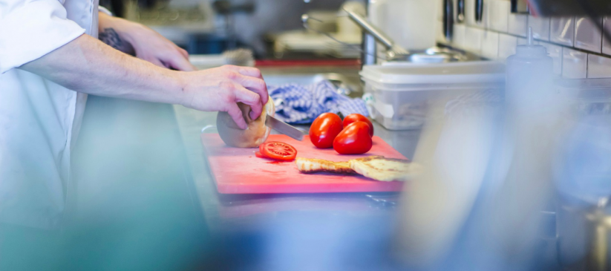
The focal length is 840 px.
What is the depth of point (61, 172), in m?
1.382
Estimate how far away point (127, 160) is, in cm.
163.6
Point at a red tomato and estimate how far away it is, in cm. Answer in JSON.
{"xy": [353, 139], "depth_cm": 135.5}
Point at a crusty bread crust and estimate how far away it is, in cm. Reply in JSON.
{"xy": [363, 168], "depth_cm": 120.2}
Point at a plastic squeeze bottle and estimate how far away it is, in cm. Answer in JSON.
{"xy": [528, 78], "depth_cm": 124.8}
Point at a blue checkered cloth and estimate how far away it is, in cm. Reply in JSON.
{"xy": [312, 102], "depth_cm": 171.1}
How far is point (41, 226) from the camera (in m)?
1.352
